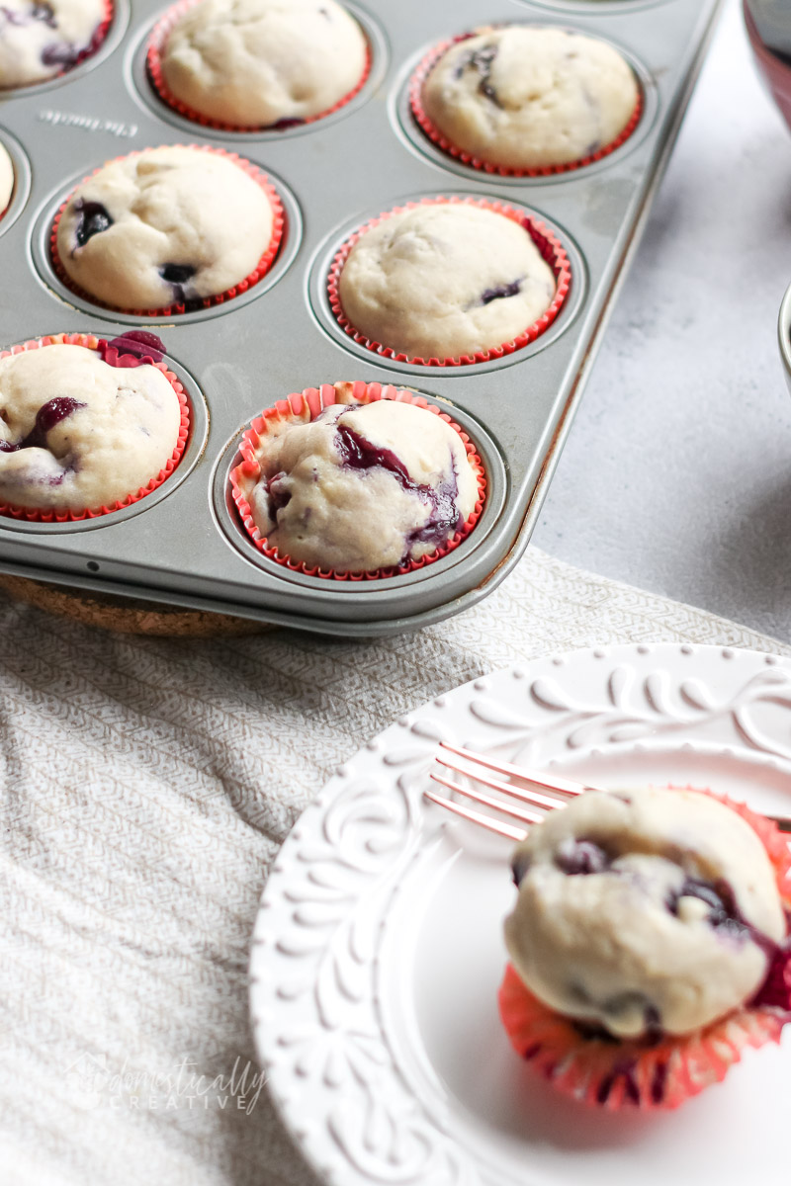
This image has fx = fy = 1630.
The orange paper liner seen at [310, 411] lies at roughly 45.2cm from the camera.
The estimated depth of the fork tine seen at [522, 772] from the camera is 38.5cm.
The real width of the orange paper liner seen at [310, 411] is roughly 6.9cm.
